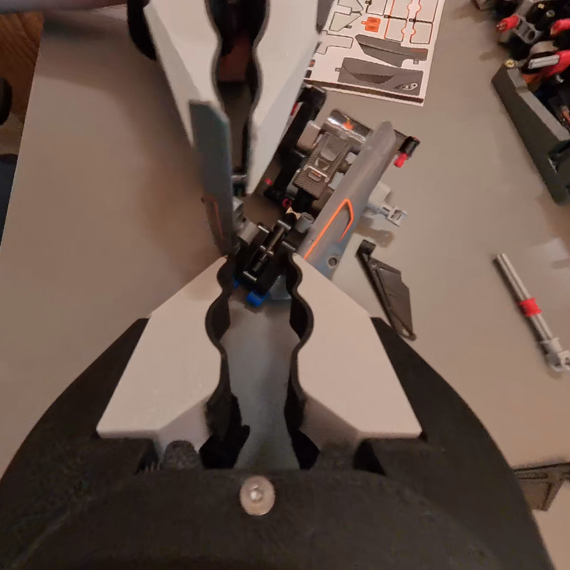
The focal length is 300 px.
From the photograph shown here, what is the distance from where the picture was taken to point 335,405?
2.72 inches

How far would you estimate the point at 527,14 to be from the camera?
0.211 meters

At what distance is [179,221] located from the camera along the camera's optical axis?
0.600 ft

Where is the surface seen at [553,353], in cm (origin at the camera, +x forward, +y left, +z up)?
(15.9, -13.0, -3.4)

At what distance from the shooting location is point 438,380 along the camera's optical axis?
0.077m

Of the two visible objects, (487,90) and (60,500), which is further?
(487,90)

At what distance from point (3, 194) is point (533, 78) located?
42.6 centimetres

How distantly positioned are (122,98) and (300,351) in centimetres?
23.6

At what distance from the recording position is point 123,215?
183mm

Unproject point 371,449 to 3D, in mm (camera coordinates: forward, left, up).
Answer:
(62, -17, -33)

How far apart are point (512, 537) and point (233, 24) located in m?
0.203

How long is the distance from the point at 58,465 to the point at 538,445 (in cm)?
19.2

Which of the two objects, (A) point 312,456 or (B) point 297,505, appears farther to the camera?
(A) point 312,456

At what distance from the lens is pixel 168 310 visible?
9.4 cm

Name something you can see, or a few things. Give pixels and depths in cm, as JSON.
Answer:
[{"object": "large part-built model", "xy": [562, 43], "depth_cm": 20.3}, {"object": "black wedge panel", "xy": [387, 292], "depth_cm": 17.0}, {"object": "long grey panel", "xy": [214, 168], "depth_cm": 9.2}, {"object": "red bush", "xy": [531, 310], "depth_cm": 16.5}, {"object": "sticker sheet", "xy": [387, 24], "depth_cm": 23.8}]

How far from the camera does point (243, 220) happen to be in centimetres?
15.1

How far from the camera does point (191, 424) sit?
0.065 meters

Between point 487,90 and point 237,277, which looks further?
point 487,90
